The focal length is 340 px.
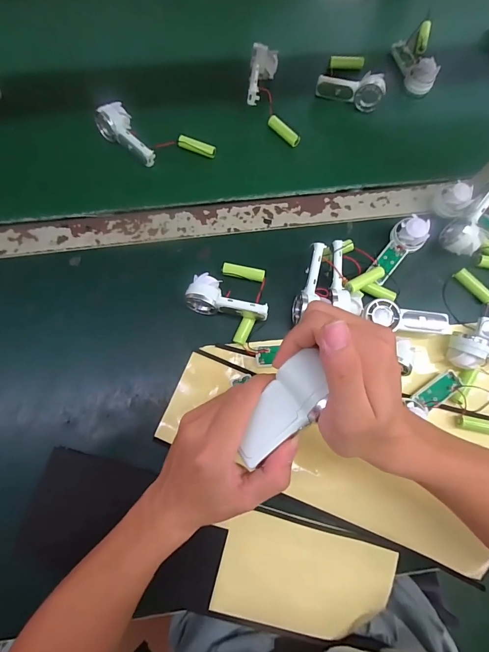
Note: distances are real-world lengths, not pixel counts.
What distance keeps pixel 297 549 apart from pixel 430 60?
641mm

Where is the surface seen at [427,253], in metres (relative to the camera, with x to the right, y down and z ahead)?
(0.225, -0.090, 0.413)

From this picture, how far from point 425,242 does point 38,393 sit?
489 mm

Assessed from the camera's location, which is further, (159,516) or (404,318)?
(404,318)

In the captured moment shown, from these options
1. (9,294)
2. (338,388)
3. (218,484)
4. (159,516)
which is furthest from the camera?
(9,294)

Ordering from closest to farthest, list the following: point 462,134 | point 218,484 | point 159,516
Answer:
point 218,484 < point 159,516 < point 462,134

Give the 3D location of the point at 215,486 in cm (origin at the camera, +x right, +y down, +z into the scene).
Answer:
(-2.0, 10.9, 22.8)

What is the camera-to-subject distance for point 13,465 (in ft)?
1.183

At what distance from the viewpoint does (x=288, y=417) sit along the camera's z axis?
23.6 cm

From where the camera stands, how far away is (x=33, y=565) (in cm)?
32.7

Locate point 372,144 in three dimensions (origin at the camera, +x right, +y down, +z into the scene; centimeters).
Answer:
(21.1, -29.9, 55.2)

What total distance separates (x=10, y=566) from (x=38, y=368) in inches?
7.97

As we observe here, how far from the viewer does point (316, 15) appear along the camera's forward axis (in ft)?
1.871

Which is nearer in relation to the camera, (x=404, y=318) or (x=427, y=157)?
(x=404, y=318)

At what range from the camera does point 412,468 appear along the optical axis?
0.778ft

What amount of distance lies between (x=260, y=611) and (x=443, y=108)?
70.2 cm

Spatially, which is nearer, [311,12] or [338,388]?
[338,388]

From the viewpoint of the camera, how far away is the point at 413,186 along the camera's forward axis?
44.6cm

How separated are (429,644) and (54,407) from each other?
0.496 meters

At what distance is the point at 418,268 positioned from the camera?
1.344ft

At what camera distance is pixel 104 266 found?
16.11 inches

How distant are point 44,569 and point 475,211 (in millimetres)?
591

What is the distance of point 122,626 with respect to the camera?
28.0cm
